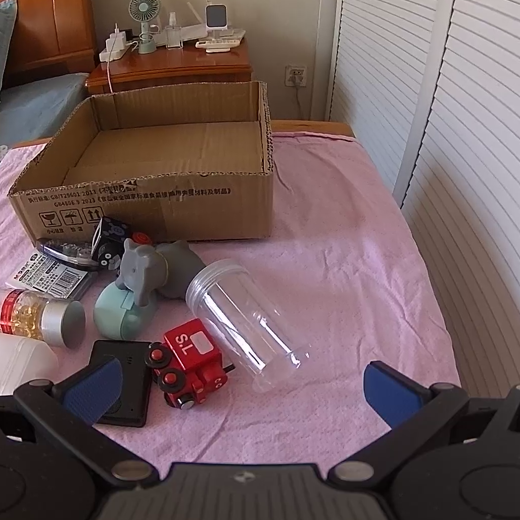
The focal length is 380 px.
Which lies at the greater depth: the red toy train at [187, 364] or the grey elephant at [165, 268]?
grey elephant
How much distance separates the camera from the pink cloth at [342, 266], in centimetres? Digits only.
33.9
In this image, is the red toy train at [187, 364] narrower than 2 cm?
no
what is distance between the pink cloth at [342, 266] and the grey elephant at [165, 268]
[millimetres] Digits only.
161
